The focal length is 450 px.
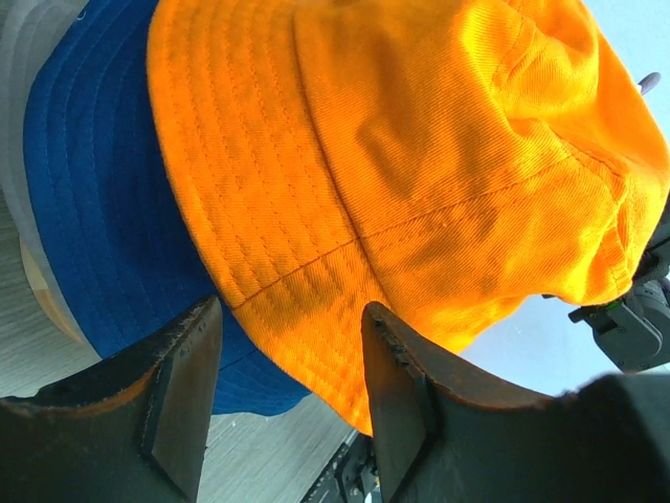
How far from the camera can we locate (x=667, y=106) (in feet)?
2.168

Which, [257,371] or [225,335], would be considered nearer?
[225,335]

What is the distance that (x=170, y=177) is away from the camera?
0.139 meters

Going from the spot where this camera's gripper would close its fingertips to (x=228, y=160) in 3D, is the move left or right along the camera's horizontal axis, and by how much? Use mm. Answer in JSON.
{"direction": "left", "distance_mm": 19}

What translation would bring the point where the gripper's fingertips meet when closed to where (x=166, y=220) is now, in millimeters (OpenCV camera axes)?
(-43, -29, 4)

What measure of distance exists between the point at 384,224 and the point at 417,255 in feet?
0.048

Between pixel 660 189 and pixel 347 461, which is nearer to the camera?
pixel 660 189

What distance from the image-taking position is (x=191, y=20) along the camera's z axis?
0.150m

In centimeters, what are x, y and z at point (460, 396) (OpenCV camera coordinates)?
(1.8, 2.1, 6.8)

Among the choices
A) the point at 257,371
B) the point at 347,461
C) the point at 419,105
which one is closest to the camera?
the point at 419,105

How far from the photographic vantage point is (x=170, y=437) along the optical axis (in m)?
0.085

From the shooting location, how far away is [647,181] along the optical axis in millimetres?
161

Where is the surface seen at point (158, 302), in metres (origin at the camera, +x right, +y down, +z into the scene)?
(-0.065, 0.019, 0.160)

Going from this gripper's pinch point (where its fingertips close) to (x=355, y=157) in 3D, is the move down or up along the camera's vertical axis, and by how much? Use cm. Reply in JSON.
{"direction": "up", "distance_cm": 4.8}

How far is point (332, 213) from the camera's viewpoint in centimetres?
14.6

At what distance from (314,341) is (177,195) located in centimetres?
6.8

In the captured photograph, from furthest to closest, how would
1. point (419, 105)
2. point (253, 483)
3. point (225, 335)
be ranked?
point (253, 483) > point (225, 335) > point (419, 105)

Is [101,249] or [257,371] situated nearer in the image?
[101,249]

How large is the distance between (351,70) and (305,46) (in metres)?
0.018

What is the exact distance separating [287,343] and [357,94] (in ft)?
0.281

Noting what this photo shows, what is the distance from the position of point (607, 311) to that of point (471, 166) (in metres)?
0.306

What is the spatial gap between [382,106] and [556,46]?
70 millimetres

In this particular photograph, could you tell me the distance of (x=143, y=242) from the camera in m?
0.153

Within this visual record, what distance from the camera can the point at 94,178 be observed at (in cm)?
14.6

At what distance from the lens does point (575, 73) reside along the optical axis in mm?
173

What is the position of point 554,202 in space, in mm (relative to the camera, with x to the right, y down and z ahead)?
(66, -15, 143)

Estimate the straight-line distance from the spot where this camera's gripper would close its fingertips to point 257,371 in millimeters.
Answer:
55
